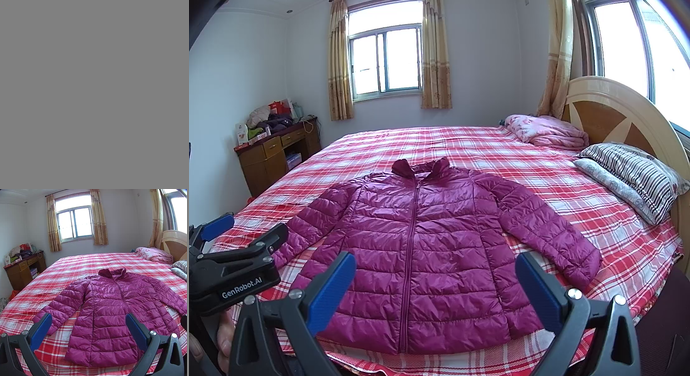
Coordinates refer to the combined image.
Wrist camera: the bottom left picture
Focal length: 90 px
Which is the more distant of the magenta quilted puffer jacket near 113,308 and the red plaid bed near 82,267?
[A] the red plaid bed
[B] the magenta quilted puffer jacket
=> A
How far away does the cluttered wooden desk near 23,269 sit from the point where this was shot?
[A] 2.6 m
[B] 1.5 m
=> B
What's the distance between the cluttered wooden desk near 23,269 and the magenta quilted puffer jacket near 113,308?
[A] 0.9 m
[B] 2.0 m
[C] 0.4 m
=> B
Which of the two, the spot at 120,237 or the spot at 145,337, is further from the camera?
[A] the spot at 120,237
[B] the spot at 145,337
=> A
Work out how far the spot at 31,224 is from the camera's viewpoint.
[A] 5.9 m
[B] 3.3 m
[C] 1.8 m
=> C
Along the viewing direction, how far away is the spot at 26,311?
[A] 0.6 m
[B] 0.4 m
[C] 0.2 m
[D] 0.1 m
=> B
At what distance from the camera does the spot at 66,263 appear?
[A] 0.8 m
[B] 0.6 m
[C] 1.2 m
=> C
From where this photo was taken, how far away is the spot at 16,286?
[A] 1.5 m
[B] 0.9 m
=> A
